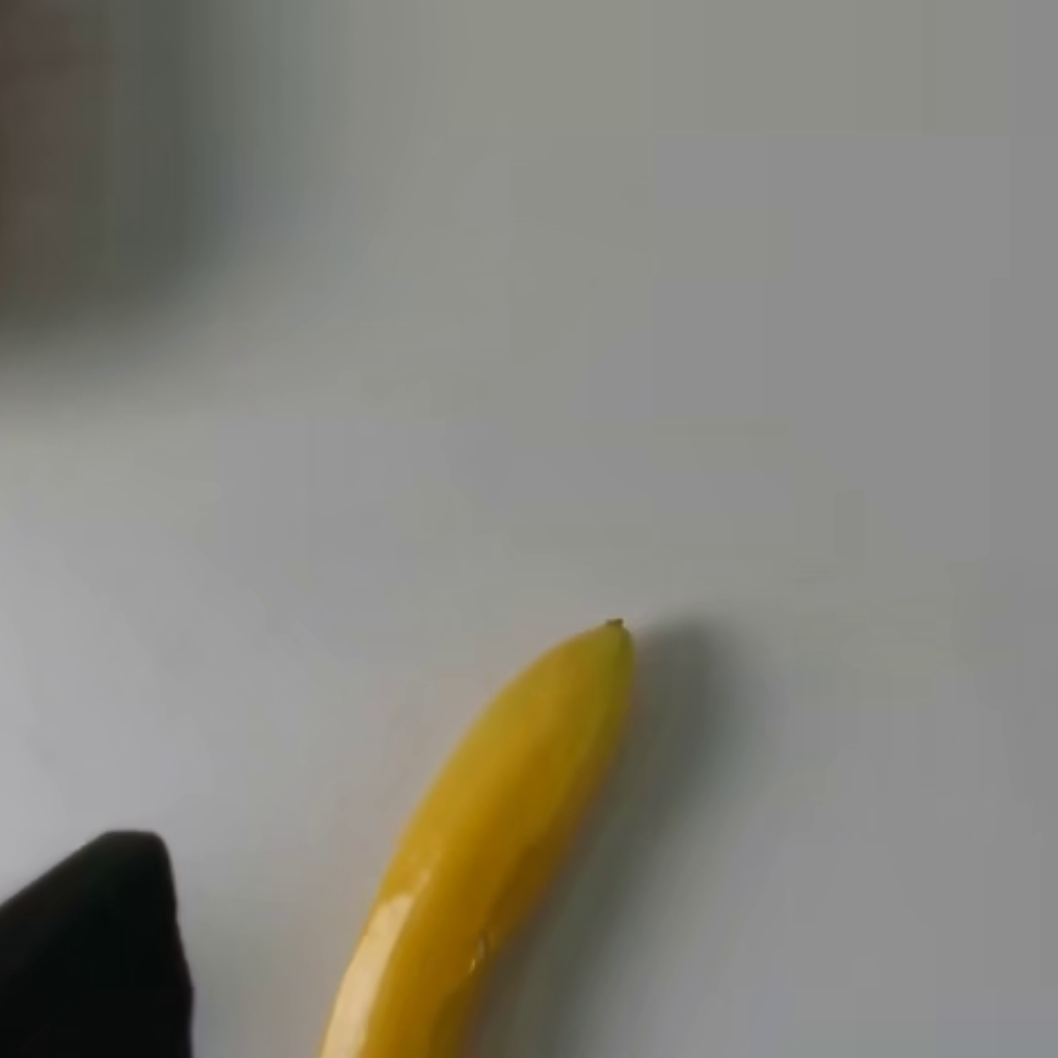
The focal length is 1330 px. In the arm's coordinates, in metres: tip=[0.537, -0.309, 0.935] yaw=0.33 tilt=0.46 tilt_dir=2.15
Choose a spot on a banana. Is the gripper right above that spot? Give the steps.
Banana: at (491, 830)
Spot straight below the gripper: (769, 696)
Error right in the image: about -0.065 m
Error up in the image: about -0.030 m
Image right, in the arm's axes = (cos(yaw), sin(yaw)) = (cos(0.33), sin(0.33)) = (0.946, 0.324)
Image up, in the arm's axes = (-sin(yaw), cos(yaw)) = (-0.324, 0.946)
Move = error right * image right + error up * image up = -0.065 * (0.946, 0.324) + (-0.030) * (-0.324, 0.946) = (-0.052, -0.049) m
Goal = tip + move = (0.537, -0.309) + (-0.052, -0.049) = (0.485, -0.358) m
Length of the move = sqrt((-0.052)^2 + (-0.049)^2) = 0.071 m
Lined up (within 0.02 m)? 0.071 >= 0.02, so no
